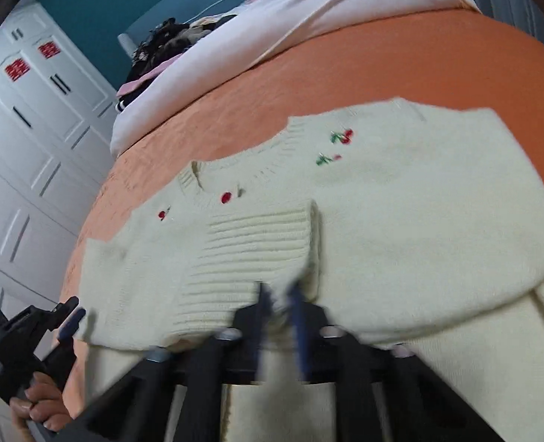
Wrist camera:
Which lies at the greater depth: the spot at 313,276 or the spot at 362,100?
It's the spot at 362,100.
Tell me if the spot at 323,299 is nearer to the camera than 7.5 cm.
no
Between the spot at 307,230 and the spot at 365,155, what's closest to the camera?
The nearer one is the spot at 307,230.
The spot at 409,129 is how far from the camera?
It's about 15.6 cm away.
